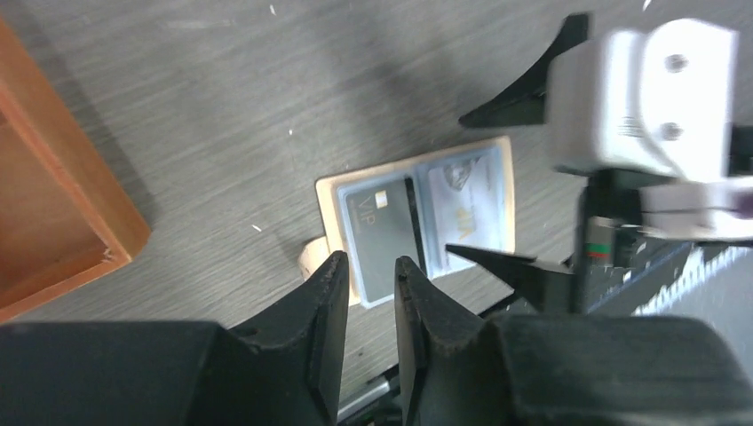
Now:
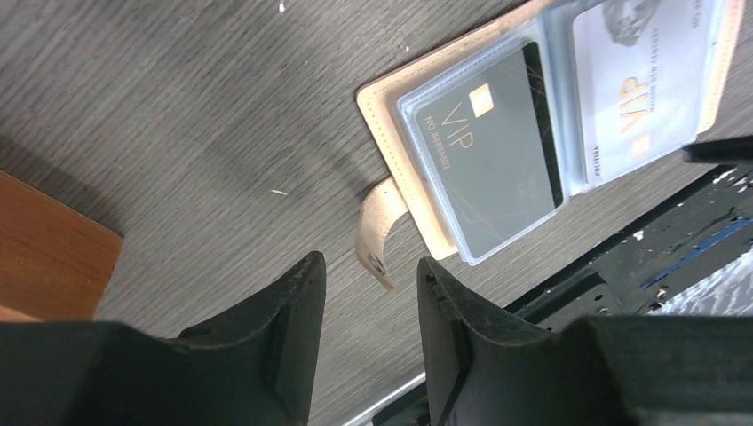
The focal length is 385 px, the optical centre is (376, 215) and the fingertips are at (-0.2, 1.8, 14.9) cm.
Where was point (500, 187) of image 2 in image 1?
[388, 256]
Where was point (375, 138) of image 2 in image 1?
[321, 208]
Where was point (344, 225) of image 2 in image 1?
[288, 262]
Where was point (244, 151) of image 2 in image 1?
[247, 196]
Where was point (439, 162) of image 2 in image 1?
[355, 228]
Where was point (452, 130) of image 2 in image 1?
[364, 211]
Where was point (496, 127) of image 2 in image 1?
[388, 217]
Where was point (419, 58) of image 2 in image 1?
[352, 171]
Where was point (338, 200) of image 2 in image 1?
[290, 243]
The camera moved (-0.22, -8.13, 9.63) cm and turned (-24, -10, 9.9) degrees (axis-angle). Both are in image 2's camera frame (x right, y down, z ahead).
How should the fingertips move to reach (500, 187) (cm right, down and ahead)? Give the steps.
Match in image 1: (388, 256)
Lens distortion: small
Without the rotation = (388, 256) rotated by (24, 10, -9.9) degrees = (452, 81)
Shift in y = 81 − 187 = -106 px
Pixels from centre = 81 − 215 = -134 px
Depth = (focal length × move down − pixels from centre × move ahead) ÷ shift = (385 × (-8.13) − (-134) × 9.63) ÷ (-106) = (-3130.05 − (-1290.42)) ÷ (-106) = -1839.63 ÷ (-106) = 17.4 cm
Right of the camera = (x − centre x) × depth ÷ focal length = (500 − 376) × 17.4 ÷ 385 = 5.6 cm
Down from the camera = (y − centre y) × depth ÷ focal length = (187 − 215) × 17.4 ÷ 385 = -1.3 cm
From the fingertips = (right, down, depth) − fingertips = (5.6, -1.3, 17.4) − (-0.2, 1.8, 14.9) = (5.8, -3.1, 2.5) cm
Between the fingers? no
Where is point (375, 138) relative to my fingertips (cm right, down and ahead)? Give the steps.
Match in image 1: (321, 208)
Lens distortion: small
Without the rotation = (321, 208) rotated by (24, 10, -9.9) degrees = (372, 41)
Shift in y = 41 − 138 = -97 px
Pixels from centre = 41 − 215 = -174 px
Depth = (focal length × move down − pixels from centre × move ahead) ÷ shift = (385 × (-8.13) − (-174) × 9.63) ÷ (-97) = (-3130.05 − (-1675.62)) ÷ (-97) = -1454.43 ÷ (-97) = 15.0 cm
Right of the camera = (x − centre x) × depth ÷ focal length = (375 − 376) × 15.0 ÷ 385 = 0.0 cm
Down from the camera = (y − centre y) × depth ÷ focal length = (138 − 215) × 15.0 ÷ 385 = -3.0 cm
From the fingertips = (right, down, depth) − fingertips = (0.0, -3.0, 15.0) − (-0.2, 1.8, 14.9) = (0.2, -4.8, 0.1) cm
Between the fingers? no
